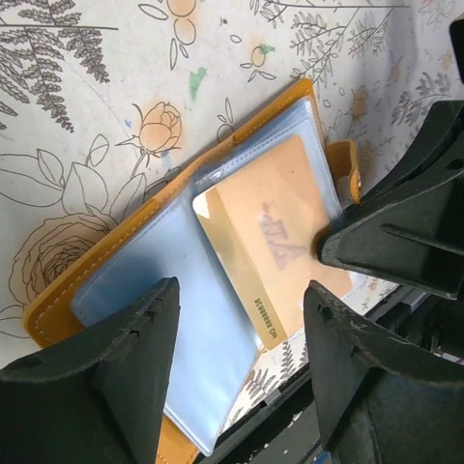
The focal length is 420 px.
the gold card horizontal offset from tool tip:
0.9 centimeters to the right
fingertip plane to the gold card:
3.4 centimeters
